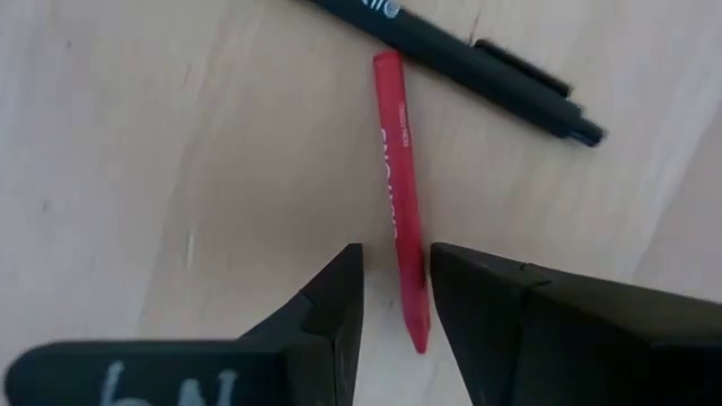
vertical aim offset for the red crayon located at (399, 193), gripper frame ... up: 2 cm
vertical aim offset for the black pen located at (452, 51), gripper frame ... up: 6 cm
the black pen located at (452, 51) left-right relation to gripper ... right
